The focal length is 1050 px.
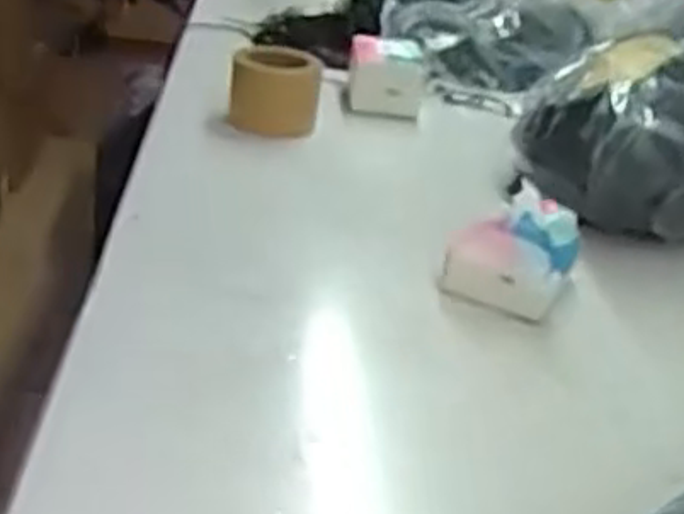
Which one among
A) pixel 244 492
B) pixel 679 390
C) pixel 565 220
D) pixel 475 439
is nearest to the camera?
pixel 244 492

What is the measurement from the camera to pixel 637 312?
99.1cm

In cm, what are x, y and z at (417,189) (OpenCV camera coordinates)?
(8.6, -7.5, 120.7)

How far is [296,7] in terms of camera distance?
5.713ft

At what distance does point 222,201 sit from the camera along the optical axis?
1109mm

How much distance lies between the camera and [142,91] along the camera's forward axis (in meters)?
2.514

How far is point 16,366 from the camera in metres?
2.150

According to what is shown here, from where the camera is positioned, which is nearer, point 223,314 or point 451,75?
point 223,314

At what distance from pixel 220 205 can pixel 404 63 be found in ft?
1.255

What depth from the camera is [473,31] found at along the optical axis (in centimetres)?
150.9

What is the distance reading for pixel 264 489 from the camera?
24.94 inches

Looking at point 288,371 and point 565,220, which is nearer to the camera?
point 288,371

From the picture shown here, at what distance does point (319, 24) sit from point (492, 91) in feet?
1.020

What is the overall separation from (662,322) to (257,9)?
1.039m

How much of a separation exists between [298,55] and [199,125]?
0.149 m

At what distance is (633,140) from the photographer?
3.156ft

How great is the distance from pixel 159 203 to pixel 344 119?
34.6cm

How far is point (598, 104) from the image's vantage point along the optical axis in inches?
40.85

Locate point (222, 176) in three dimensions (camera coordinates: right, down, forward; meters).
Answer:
(-0.134, -0.089, 1.173)

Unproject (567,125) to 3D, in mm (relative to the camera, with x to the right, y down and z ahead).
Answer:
(224, -130, 1067)

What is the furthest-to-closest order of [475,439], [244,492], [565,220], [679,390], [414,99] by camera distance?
[414,99]
[565,220]
[679,390]
[475,439]
[244,492]

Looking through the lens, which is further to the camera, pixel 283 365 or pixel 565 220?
pixel 565 220

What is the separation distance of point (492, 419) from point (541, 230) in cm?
21.1
